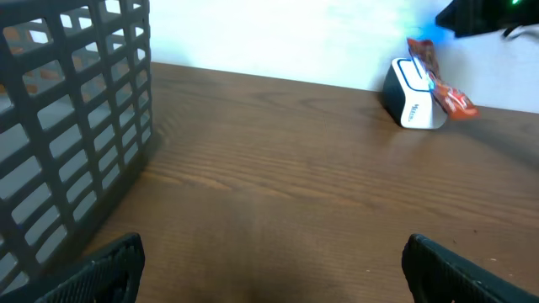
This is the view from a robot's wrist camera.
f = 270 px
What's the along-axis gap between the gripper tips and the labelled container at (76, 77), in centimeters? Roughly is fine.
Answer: Moving straight along its axis, the tool tip reaches the level of the labelled container at (76, 77) after 11 cm.
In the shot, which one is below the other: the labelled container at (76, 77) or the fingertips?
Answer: The fingertips appear below the labelled container at (76, 77) in the shot.
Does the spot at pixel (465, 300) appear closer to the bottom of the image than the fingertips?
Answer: Yes.
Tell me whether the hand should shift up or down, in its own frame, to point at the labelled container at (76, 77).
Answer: For pointing at the labelled container at (76, 77), the required vertical shift in the gripper frame is up.
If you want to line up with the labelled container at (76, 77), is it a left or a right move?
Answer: Relative to my fingers, the labelled container at (76, 77) is on my left.
